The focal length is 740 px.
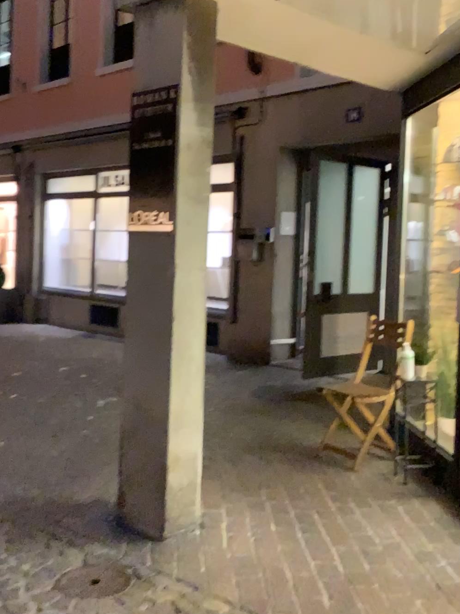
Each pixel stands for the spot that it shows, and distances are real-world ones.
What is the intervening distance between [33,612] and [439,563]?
5.43 ft

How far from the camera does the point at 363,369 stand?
492cm

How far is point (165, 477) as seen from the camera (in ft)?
10.9

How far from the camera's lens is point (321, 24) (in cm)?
344

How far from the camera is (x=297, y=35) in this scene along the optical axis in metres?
3.63

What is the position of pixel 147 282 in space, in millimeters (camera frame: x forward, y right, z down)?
(3236, -360, -109)

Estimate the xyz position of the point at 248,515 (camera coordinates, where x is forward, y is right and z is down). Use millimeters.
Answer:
(3692, 90, 1011)

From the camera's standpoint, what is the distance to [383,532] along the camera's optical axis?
11.6 ft

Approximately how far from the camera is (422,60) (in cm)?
399

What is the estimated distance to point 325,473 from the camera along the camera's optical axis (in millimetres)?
4419

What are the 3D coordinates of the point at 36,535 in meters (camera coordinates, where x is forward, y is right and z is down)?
(3.39, -0.87, 1.03)

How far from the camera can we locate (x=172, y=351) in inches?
128

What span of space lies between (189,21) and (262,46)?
2.45ft

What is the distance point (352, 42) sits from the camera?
3.69 meters

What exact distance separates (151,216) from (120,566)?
1.45 m
